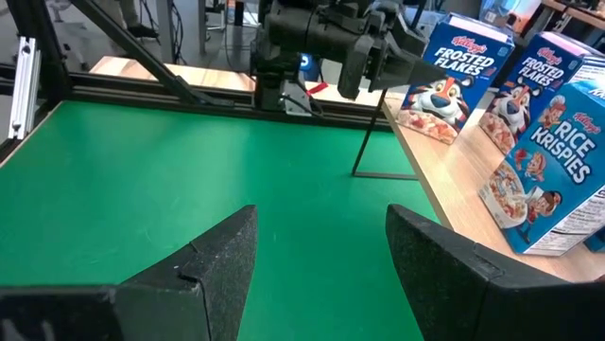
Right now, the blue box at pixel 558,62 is 34 cm from the gripper tips.
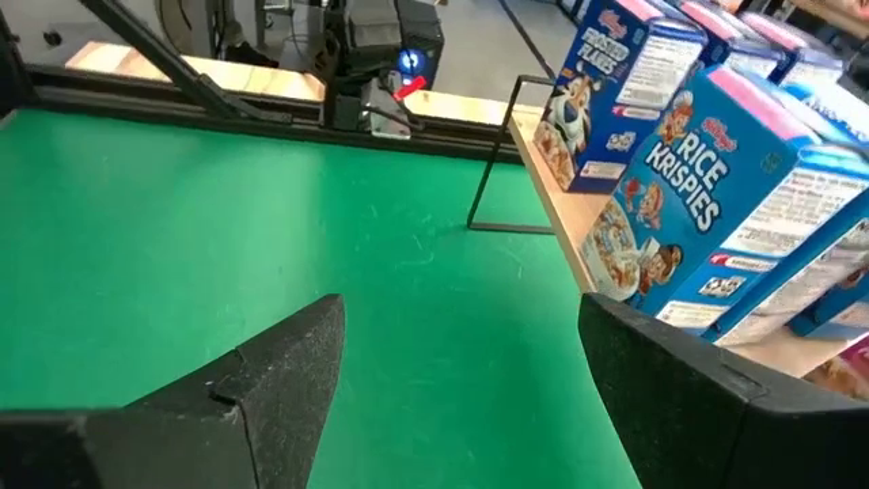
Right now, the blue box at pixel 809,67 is 31 cm from the gripper tips.
